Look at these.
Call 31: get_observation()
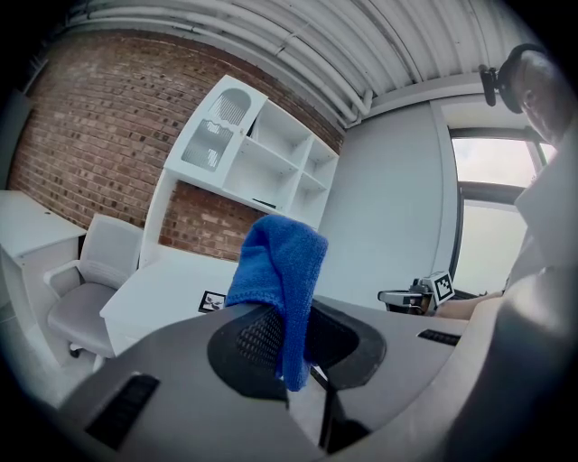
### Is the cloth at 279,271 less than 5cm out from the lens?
no

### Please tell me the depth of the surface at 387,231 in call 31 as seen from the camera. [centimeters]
It's roughly 87.3cm from the lens.

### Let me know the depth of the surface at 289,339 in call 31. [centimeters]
It's roughly 8.4cm from the lens.

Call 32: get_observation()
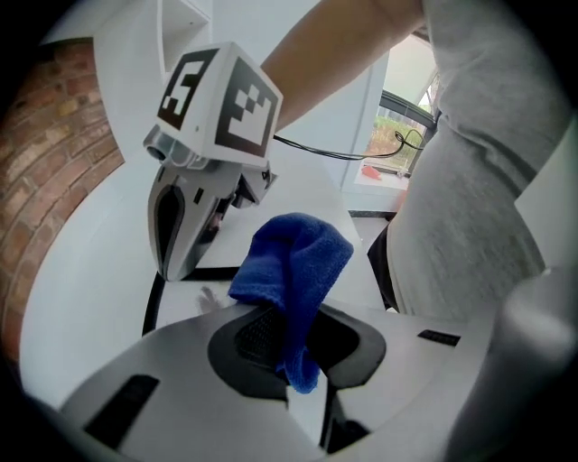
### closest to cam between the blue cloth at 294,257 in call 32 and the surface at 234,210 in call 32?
The nearer one is the blue cloth at 294,257 in call 32.

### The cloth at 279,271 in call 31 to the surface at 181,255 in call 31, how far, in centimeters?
It's about 95.2cm.

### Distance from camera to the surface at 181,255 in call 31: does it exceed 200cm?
no

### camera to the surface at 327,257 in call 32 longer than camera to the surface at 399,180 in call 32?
no

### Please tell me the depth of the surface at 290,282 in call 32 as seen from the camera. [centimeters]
Around 9.0cm.

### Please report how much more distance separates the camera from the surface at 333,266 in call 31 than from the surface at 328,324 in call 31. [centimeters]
Estimated 104.7cm.

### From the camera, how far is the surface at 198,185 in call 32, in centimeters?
Looks like 8.5cm.

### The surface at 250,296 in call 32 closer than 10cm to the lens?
yes

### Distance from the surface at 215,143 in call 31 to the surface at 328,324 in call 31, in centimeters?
I get 79.9cm.

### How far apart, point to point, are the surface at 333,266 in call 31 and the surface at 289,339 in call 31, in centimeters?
112.8cm

